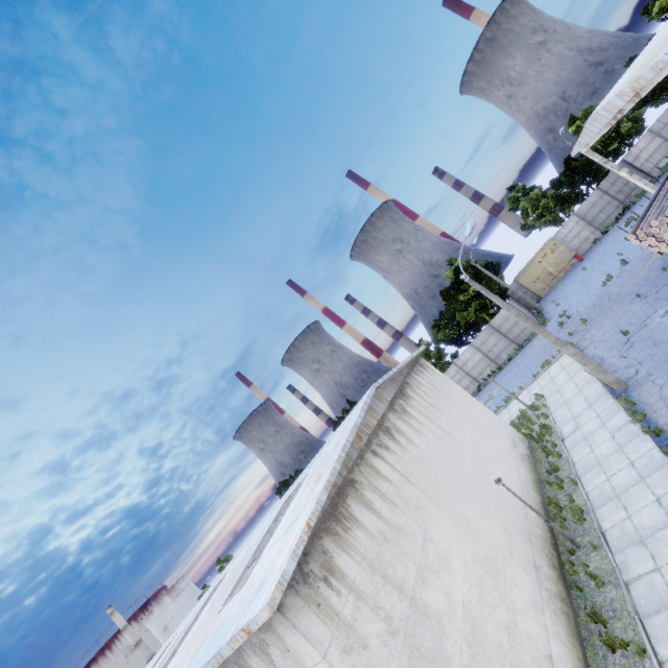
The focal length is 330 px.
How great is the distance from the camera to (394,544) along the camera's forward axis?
8625 millimetres

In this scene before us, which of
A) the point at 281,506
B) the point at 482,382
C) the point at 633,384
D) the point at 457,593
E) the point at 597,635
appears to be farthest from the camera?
the point at 482,382

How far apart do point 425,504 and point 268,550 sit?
15.9 ft

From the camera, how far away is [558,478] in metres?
14.9

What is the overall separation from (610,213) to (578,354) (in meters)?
29.5

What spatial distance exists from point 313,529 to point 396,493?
336cm

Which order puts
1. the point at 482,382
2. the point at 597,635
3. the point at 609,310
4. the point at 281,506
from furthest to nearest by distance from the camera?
the point at 482,382 → the point at 609,310 → the point at 281,506 → the point at 597,635

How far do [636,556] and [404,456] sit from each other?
700 centimetres

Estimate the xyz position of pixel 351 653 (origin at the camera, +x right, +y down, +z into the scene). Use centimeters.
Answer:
(32, 593, 619)

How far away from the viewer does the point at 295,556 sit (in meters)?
6.43

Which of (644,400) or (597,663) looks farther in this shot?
(644,400)

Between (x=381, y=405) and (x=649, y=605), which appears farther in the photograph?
(x=381, y=405)

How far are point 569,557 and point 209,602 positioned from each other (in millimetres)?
14558

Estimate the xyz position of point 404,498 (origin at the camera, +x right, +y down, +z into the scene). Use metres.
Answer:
(2.14, 4.99, 10.15)

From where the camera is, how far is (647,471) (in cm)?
1142

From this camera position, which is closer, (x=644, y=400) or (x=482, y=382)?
(x=644, y=400)

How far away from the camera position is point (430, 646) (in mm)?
7066

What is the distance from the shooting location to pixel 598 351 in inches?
778

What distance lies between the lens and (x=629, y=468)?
1213 cm

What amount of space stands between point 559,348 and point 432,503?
10.4 metres

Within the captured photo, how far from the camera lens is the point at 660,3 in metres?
32.8

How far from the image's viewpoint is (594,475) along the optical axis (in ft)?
43.8

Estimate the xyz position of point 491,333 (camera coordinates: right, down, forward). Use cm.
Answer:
(1623, -5, 3450)
